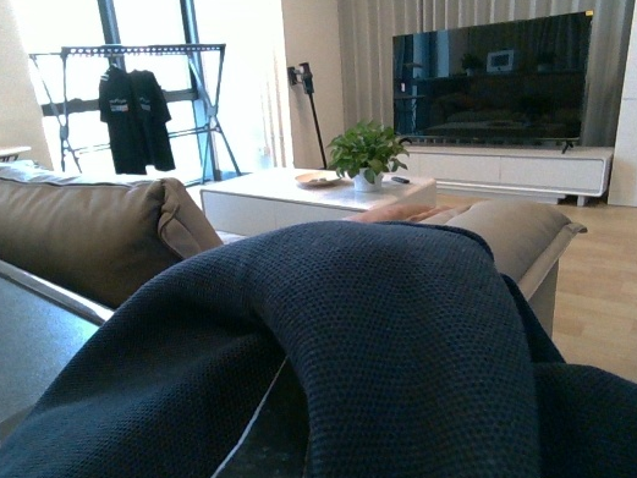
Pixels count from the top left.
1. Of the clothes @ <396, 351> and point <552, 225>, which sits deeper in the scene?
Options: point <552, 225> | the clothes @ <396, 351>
point <552, 225>
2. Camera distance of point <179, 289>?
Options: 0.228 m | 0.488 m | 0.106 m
0.106 m
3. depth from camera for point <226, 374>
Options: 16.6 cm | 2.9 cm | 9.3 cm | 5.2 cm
9.3 cm
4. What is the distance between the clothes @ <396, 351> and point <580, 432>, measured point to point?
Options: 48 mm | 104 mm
48 mm
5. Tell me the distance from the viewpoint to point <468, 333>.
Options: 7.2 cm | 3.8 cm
7.2 cm
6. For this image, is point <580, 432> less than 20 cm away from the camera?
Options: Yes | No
Yes
